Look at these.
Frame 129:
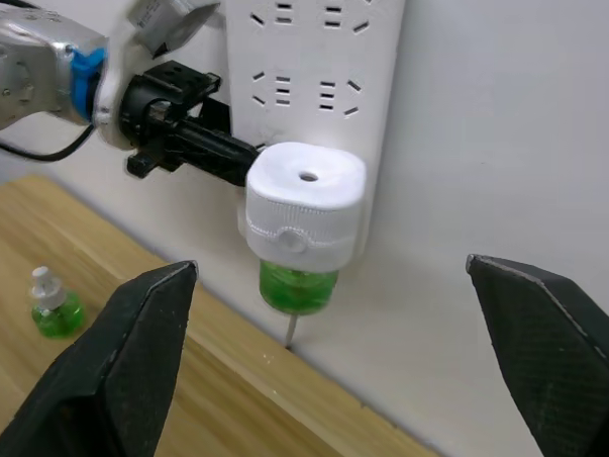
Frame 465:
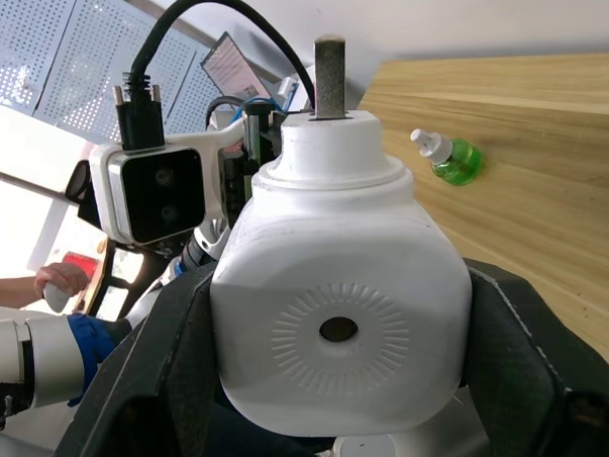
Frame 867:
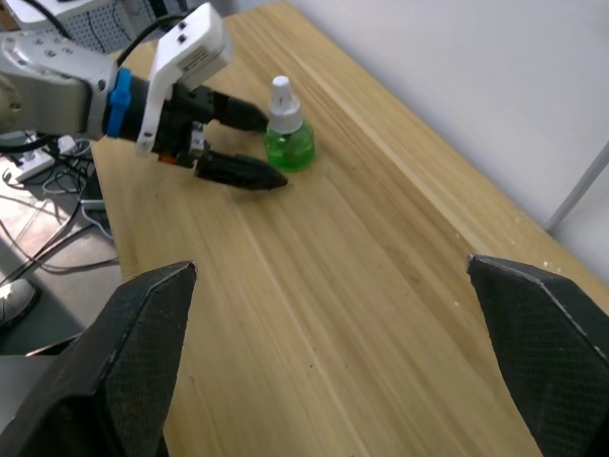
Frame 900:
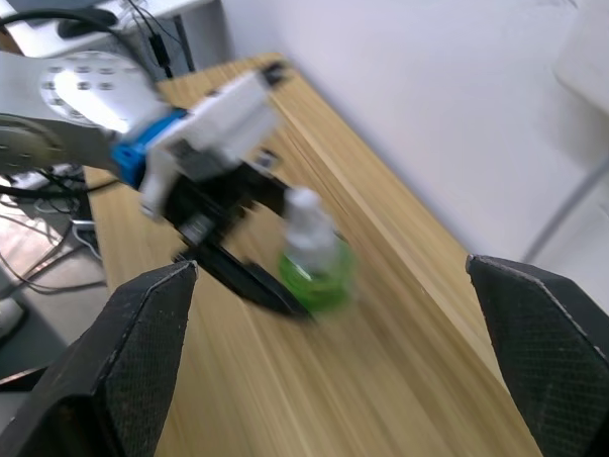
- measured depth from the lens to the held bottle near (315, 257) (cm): 24.2
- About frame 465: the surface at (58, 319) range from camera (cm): 30.5
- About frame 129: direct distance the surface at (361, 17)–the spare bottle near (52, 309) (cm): 37.6
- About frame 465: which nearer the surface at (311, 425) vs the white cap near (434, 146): surface at (311, 425)
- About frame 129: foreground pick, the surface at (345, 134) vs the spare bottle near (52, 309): surface at (345, 134)
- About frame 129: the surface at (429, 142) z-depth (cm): 23.4
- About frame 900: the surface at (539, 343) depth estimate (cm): 7.5
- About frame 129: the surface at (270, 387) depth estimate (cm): 38.5
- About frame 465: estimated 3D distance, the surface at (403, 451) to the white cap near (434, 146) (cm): 30.3
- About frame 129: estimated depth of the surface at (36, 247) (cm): 48.8
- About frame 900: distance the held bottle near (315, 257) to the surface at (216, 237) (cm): 6.1
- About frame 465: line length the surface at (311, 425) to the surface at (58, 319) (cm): 29.1
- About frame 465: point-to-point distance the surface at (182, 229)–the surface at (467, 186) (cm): 31.8
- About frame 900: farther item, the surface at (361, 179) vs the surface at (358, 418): surface at (361, 179)
